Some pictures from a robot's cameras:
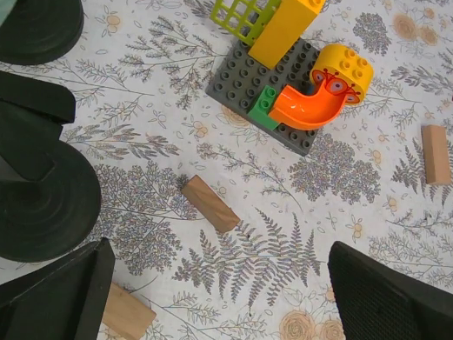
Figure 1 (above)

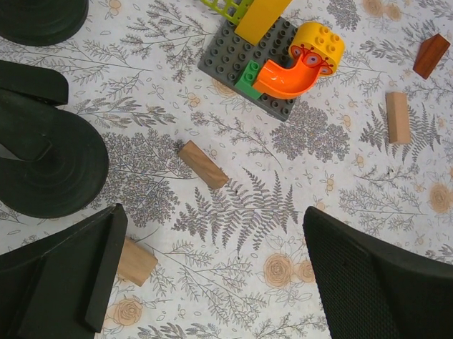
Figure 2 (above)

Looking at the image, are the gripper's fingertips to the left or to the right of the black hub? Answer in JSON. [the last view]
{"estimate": "right"}
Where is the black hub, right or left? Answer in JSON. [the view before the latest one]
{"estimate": "left"}
